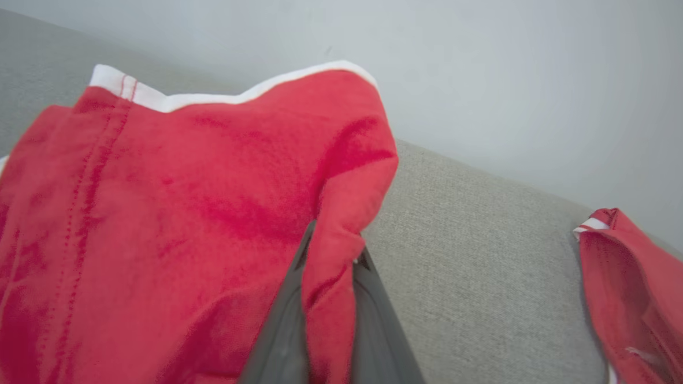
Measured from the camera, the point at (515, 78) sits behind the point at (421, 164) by 91 millimetres.
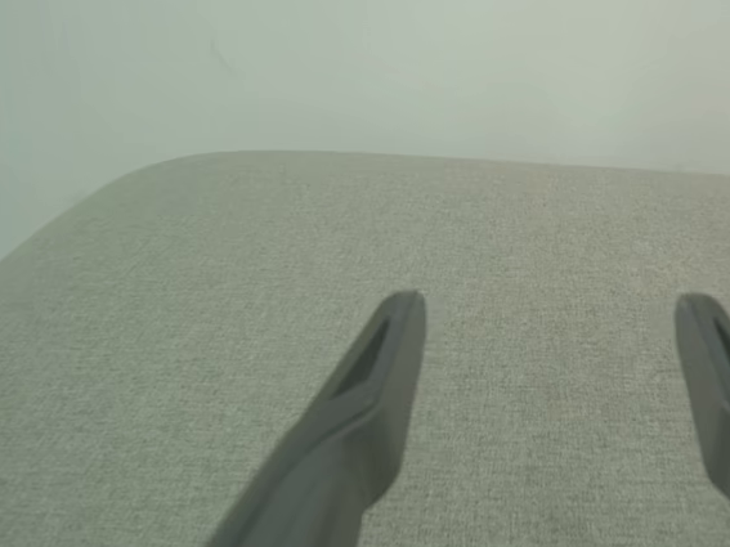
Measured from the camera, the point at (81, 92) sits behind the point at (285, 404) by 451 millimetres.
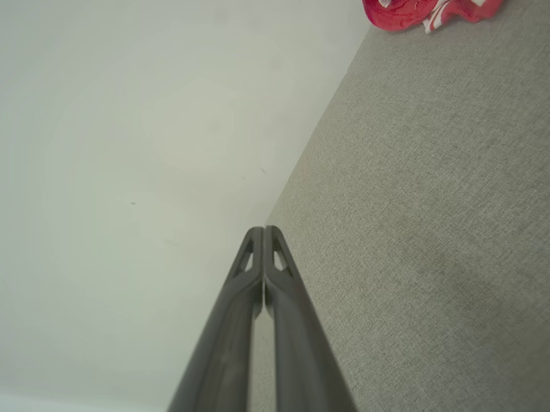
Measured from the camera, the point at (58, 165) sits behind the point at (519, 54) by 411 millimetres.
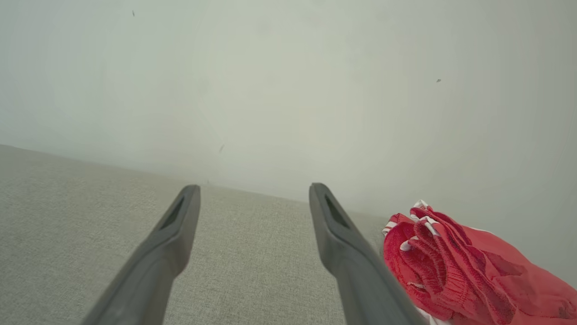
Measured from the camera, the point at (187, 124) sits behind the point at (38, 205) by 267 millimetres.
